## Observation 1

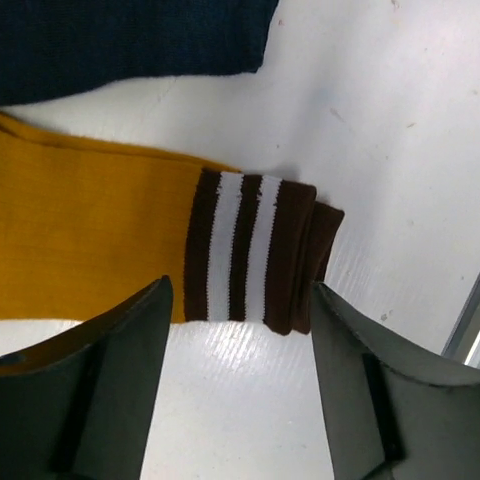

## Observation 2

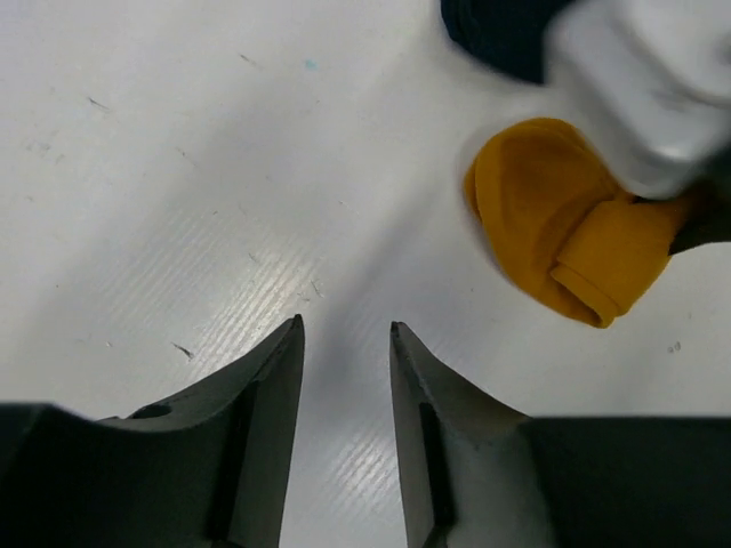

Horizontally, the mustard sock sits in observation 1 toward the left.
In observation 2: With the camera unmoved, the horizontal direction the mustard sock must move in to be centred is left.
